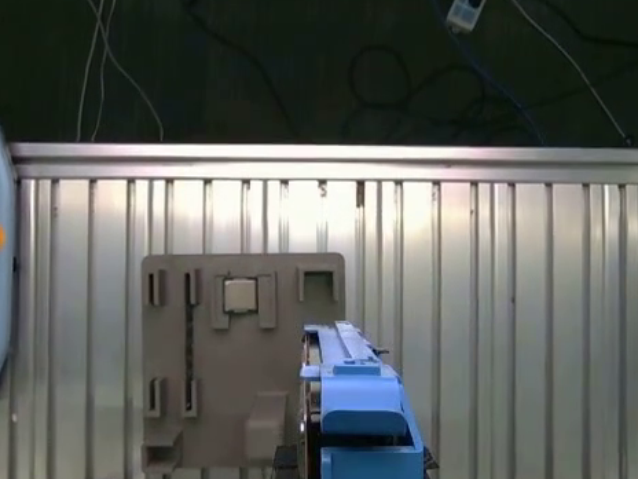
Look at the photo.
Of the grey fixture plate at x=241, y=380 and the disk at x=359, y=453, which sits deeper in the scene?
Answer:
the grey fixture plate
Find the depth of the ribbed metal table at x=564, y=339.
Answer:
around 57.5cm
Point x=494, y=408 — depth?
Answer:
around 56.8cm
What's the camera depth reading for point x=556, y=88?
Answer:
around 146.2cm
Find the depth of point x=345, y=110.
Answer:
around 143.1cm
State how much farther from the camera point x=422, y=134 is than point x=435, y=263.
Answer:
around 86.3cm
